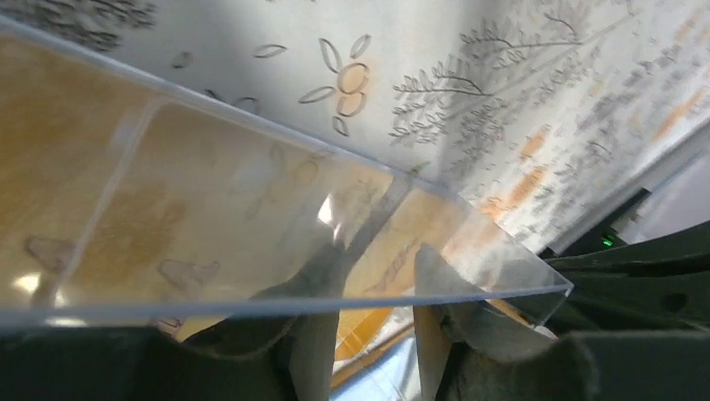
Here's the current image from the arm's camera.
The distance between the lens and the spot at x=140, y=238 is 4.0 inches.
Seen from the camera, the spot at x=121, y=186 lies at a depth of 3.8 inches.
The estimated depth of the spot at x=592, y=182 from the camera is 13.3 inches.
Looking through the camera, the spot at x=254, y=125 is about 4.4 inches away.
